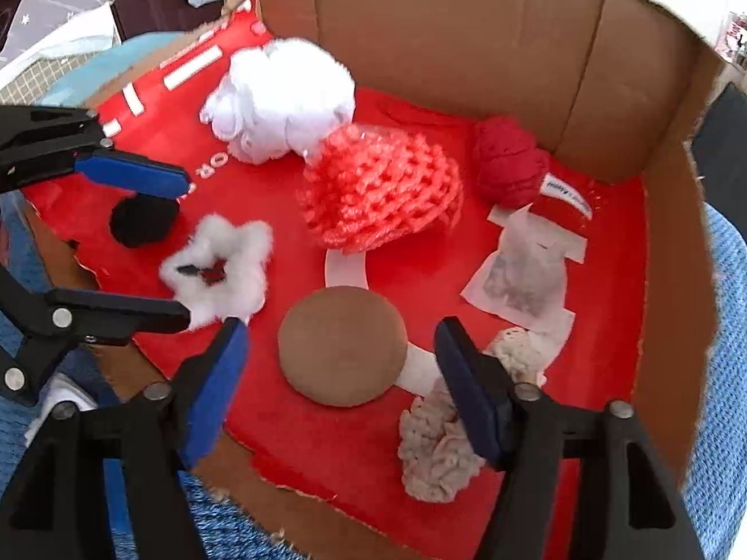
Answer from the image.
The star clip stays where it is. Does the red knitted ball need to move up or down in the image to get there?
Options: down | up
-> down
The location of the red knitted ball located at <505, 163>: how do I move the brown round puff located at <343, 354> there, using the camera's left/right, up/down and forward/back?
Options: 9.2 centimeters to the left / 8.9 centimeters up / 4.1 centimeters forward | 9.2 centimeters to the right / 8.9 centimeters down / 4.1 centimeters forward | 9.2 centimeters to the left / 8.9 centimeters down / 4.1 centimeters forward | 9.2 centimeters to the right / 8.9 centimeters up / 4.1 centimeters forward
-> 9.2 centimeters to the right / 8.9 centimeters up / 4.1 centimeters forward
Is the brown round puff more than 7.4 centimeters in width?
Options: No | Yes
-> No
